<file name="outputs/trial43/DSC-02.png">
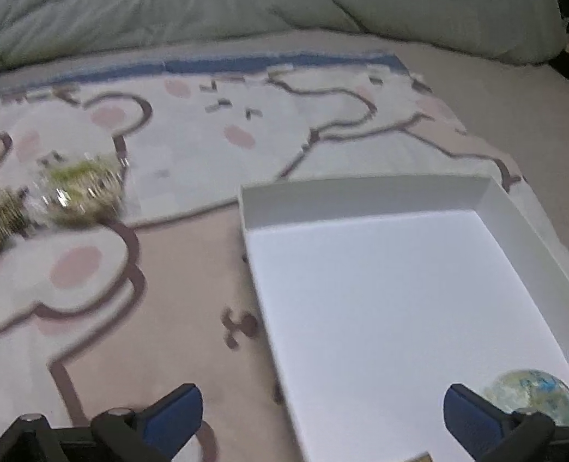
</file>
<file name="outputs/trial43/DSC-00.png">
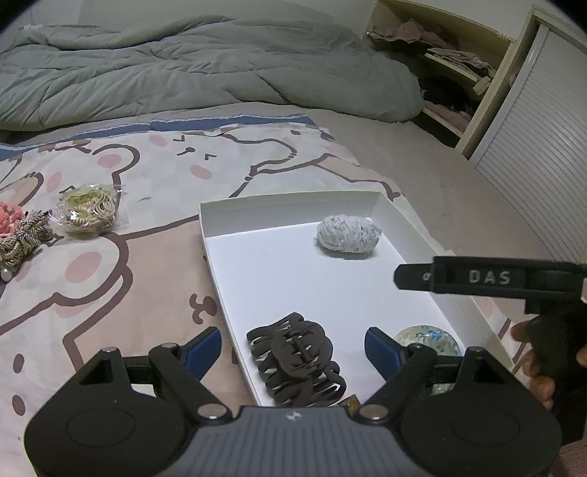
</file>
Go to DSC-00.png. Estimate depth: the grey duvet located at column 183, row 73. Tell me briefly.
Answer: 21.4 in.
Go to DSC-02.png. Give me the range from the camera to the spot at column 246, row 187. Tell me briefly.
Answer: 13.1 in or so.
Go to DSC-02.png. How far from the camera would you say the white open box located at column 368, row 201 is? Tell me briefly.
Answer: The camera is 14.9 in from the white open box located at column 368, row 201.
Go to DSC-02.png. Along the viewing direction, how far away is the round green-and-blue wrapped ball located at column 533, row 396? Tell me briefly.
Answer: It's about 9.2 in away.
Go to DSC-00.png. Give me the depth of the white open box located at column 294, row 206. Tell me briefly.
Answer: Looks like 13.5 in.
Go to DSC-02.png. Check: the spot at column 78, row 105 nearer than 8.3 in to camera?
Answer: no
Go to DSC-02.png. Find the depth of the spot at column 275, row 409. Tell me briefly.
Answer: It's roughly 9.9 in from the lens.
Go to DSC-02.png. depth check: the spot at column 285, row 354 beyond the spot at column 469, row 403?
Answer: yes
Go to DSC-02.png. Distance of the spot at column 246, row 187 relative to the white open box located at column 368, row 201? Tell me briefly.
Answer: It comes to 4.7 in.
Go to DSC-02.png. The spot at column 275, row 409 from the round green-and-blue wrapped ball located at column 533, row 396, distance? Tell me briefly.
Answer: roughly 7.3 in
